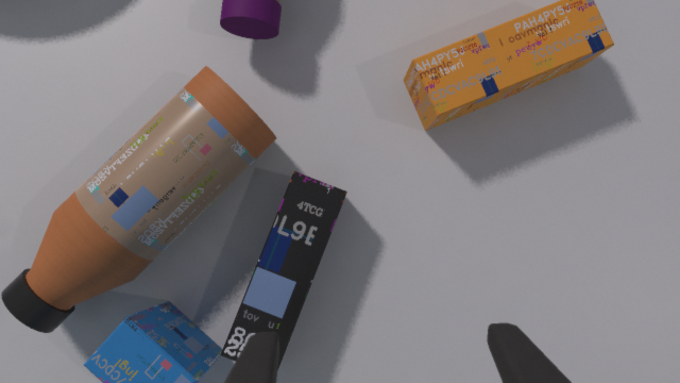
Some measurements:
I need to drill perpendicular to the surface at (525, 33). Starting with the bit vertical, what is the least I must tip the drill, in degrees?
0
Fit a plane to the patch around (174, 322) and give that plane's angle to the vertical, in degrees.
0
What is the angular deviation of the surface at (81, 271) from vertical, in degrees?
56
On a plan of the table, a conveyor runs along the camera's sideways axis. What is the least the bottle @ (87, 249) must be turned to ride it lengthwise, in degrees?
45
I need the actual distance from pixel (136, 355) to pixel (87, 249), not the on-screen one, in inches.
2
